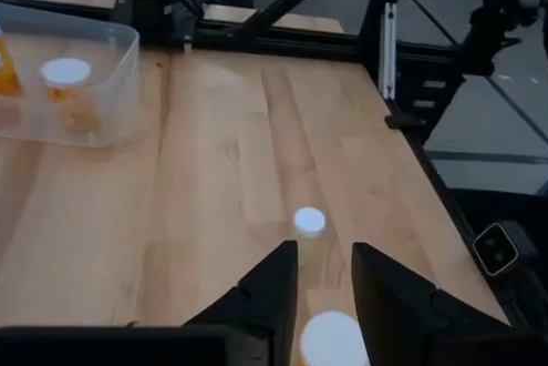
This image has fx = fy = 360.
To close the gap between the bottle near 65,72 and the large white cap near 333,352 by moving only the bottle near 65,72, which way should the arm slide it in the image, right or left?
right

Assuming they are the same real size, which would fill more of this camera's frame, the bottle near 65,72 or the large white cap near 333,352?
the large white cap

If you moved straight from the lens to each object at the same pace, which trip, to the bottle near 65,72 or the large white cap near 333,352, would be slower?
the bottle

Ranking the objects by how close they appear to the image's bottom edge, closest first, does the large white cap near 333,352 rank above the bottle near 65,72?
yes

